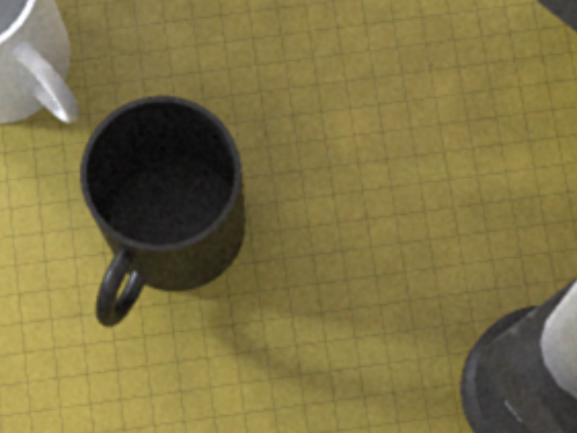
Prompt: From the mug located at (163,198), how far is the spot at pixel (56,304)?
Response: roughly 3.4 in

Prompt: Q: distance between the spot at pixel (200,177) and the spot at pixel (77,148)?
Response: roughly 3.0 in

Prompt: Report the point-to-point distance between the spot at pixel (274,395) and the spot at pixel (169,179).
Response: roughly 5.5 in

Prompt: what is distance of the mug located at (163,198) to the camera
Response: roughly 32.1 in

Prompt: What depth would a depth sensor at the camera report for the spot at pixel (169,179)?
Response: roughly 32.2 in

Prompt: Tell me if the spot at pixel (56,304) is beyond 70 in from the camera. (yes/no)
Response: no

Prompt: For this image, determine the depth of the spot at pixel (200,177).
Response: roughly 32.2 in

